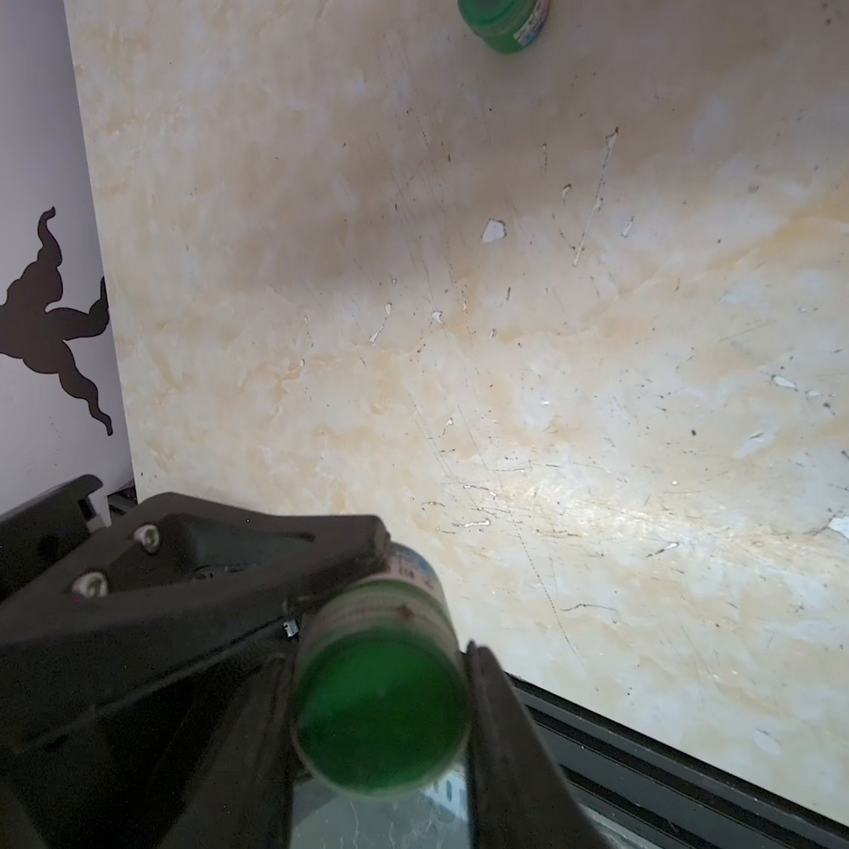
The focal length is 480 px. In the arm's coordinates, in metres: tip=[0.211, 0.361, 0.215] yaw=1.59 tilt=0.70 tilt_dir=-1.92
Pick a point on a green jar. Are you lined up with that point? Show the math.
Green jar: at (381, 685)
Going straight down, the gripper lands at: (374, 680)
Offset right in the image ~ 0.008 m
Offset up in the image ~ 0.009 m
Image right, in the arm's axes = (cos(yaw), sin(yaw)) = (cos(1.59), sin(1.59)) = (-0.019, 1.000)
Image up, in the arm's axes = (-sin(yaw), cos(yaw)) = (-1.000, -0.019)
Move = offset right * image right + offset up * image up = 0.008 * (-0.019, 1.000) + 0.009 * (-1.000, -0.019) = (-0.009, 0.008) m
Goal = tip + move = (0.211, 0.361) + (-0.009, 0.008) = (0.202, 0.369) m
Length of the move = sqrt((-0.009)**2 + 0.008**2) = 0.012 m
Lined up (within 0.02 m)? 0.012 < 0.02, so yes
